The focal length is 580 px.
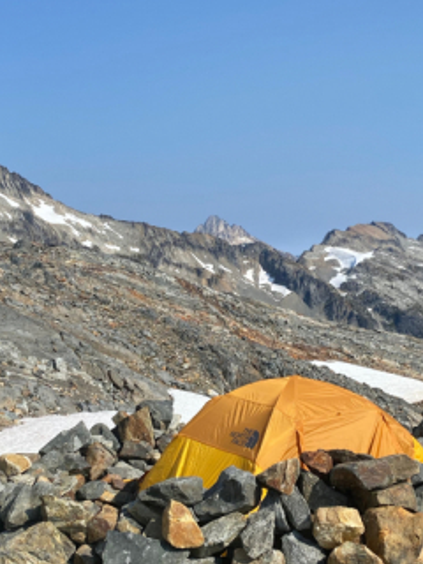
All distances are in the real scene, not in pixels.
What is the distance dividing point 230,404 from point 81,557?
12.8 feet

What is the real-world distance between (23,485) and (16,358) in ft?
58.5

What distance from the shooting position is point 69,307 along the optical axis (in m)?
38.1

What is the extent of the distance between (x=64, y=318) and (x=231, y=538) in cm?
2967

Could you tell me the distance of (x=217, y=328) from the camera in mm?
47207

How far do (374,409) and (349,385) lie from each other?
3203 cm

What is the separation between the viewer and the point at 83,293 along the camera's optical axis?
142 ft

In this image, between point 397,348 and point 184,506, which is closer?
point 184,506

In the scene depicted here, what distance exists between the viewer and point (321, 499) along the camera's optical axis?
25.8 ft

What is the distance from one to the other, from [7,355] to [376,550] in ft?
70.7

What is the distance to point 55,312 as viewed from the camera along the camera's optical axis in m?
35.9

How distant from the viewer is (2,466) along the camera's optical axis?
10.7m

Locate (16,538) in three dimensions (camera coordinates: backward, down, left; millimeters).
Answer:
(-7933, 3490, 2625)

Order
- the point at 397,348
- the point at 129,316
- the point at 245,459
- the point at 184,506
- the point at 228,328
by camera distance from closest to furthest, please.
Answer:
the point at 184,506, the point at 245,459, the point at 129,316, the point at 228,328, the point at 397,348

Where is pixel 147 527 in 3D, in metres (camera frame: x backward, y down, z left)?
(-7.84, 3.35, 0.86)

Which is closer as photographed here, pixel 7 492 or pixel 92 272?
pixel 7 492

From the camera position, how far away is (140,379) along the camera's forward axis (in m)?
29.4

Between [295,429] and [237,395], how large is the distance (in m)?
1.43

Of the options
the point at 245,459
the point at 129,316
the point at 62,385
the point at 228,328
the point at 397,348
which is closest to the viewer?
the point at 245,459

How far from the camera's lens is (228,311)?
6054 cm

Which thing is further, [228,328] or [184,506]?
[228,328]

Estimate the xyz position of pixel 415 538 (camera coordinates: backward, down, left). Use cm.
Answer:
(-723, 330, -261)

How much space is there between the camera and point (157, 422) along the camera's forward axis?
43.3 feet
